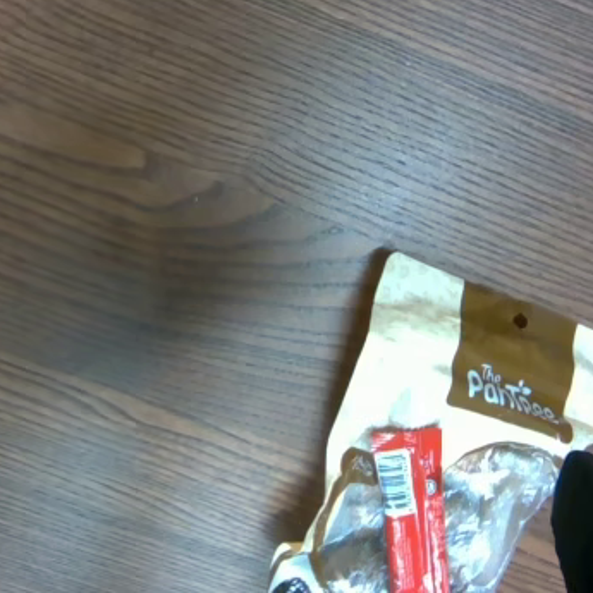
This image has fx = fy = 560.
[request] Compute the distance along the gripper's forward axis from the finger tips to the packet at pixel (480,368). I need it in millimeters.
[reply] 149 millimeters
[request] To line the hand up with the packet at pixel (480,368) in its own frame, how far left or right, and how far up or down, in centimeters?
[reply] 11.0 centimeters right, 7.9 centimeters down
